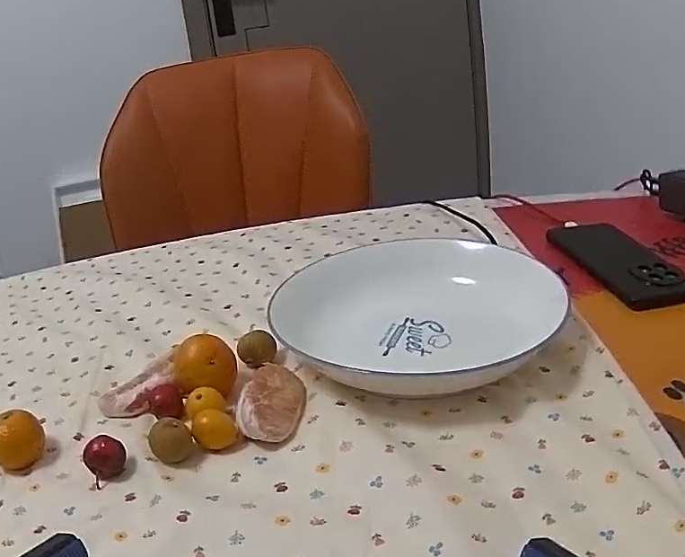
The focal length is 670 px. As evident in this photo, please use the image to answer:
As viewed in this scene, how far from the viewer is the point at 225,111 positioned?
3.938ft

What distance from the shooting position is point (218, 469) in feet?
1.221

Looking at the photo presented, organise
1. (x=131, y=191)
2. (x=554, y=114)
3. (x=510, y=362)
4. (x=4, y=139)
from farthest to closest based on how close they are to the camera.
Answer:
(x=4, y=139) → (x=554, y=114) → (x=131, y=191) → (x=510, y=362)

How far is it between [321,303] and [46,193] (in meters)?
1.813

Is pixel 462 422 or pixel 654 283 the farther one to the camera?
pixel 654 283

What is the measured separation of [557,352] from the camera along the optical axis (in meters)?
0.441

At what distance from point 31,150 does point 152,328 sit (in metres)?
1.711

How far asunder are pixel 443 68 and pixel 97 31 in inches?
42.49

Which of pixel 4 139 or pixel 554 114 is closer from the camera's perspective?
pixel 554 114

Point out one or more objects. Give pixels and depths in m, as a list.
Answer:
- orange chair [237, 144]: 1.213 m
- white plate [538, 296]: 0.470 m
- small red fruit [104, 455]: 0.365 m
- lone orange [14, 440]: 0.377 m
- phone [627, 265]: 0.552 m

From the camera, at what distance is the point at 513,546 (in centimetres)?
29.2

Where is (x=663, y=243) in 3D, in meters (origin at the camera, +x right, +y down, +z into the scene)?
(0.323, -0.044, 0.623)

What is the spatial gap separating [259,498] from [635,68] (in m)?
1.187

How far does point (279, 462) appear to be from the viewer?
373 millimetres

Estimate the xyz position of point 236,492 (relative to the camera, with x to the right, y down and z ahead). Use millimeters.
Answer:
(-58, 117, 352)

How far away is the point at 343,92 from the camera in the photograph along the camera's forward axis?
44.62 inches

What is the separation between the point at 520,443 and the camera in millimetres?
365

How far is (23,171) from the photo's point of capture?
1990 millimetres
